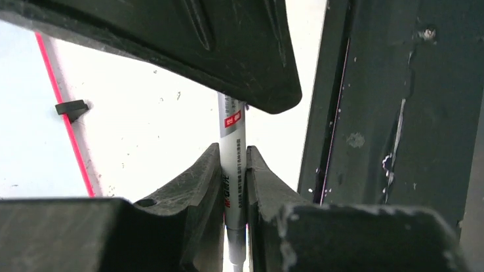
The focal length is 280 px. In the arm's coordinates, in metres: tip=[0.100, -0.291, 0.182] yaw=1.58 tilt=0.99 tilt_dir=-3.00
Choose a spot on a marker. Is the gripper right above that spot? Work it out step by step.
Marker: at (232, 147)
Spot straight below the gripper: (271, 146)
Error right in the image ≈ 0.009 m (as if seen from straight overhead; perspective puts the point's pixel left of the landing spot)
Error up in the image ≈ 0.003 m
Image right, in the arm's axes = (cos(yaw), sin(yaw)) = (cos(1.58), sin(1.58)) = (-0.009, 1.000)
Image up, in the arm's axes = (-sin(yaw), cos(yaw)) = (-1.000, -0.009)
Move = error right × image right + error up × image up = 0.009 × (-0.009, 1.000) + 0.003 × (-1.000, -0.009) = (-0.003, 0.009) m
New position = tip + move = (0.100, -0.291) + (-0.003, 0.009) = (0.097, -0.282) m
Length of the move = √((-0.003)² + 0.009²) = 0.009 m
Lined up (within 0.02 m)? 0.009 < 0.02, so yes
